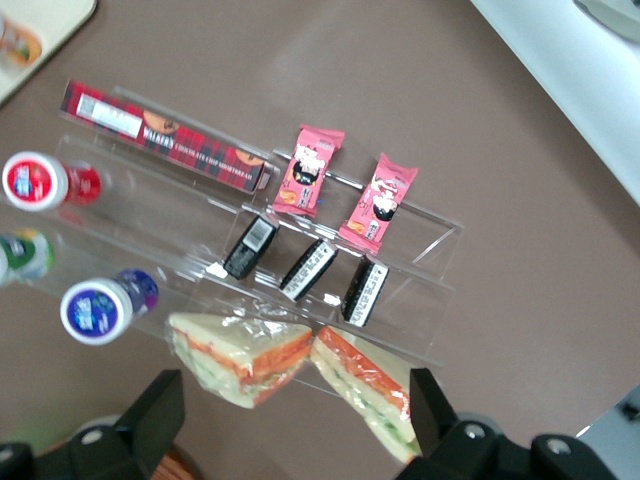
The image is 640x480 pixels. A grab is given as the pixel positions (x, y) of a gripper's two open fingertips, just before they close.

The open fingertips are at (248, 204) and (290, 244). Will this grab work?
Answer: Yes

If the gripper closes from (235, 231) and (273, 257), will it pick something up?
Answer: Yes

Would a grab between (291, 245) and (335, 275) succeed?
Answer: Yes

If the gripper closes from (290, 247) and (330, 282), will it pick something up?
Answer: Yes

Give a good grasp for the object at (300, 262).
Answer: [[291, 252], [327, 280]]

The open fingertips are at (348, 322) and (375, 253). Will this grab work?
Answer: No

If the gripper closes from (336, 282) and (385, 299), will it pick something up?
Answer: Yes

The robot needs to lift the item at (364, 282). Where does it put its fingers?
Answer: [[342, 280], [382, 296]]

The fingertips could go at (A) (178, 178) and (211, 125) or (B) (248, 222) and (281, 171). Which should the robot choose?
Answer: A

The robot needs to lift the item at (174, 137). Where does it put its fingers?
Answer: [[163, 166], [181, 117]]

